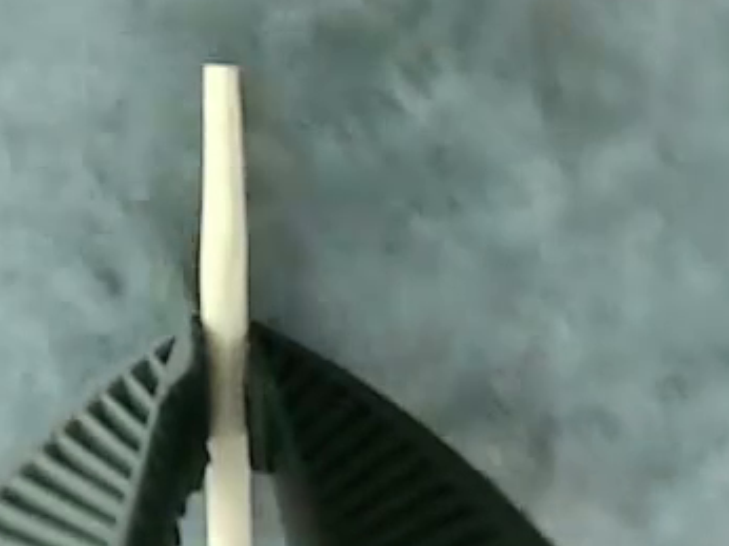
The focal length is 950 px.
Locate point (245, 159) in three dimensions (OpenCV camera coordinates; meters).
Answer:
(-0.015, -0.014, 0.120)

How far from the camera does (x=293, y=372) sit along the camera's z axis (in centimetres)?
11.7

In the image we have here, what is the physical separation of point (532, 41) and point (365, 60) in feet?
0.07

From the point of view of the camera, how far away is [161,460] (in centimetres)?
10.5

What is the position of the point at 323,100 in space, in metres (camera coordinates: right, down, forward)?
(-0.005, -0.022, 0.118)

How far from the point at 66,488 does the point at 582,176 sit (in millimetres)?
73

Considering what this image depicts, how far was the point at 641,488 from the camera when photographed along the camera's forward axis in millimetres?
137

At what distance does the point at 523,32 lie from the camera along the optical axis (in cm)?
11.7

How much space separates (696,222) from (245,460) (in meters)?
0.07

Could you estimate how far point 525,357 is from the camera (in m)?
0.13

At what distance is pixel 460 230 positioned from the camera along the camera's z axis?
124 mm

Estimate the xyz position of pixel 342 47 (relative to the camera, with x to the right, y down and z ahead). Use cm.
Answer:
(-0.3, -2.8, 11.6)

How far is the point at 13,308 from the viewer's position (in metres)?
0.12

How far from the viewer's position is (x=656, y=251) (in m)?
0.13

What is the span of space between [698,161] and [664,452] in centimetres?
4.1

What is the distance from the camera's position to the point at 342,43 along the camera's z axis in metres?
0.12

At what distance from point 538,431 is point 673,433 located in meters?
0.02

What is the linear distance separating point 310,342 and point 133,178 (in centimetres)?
3.2
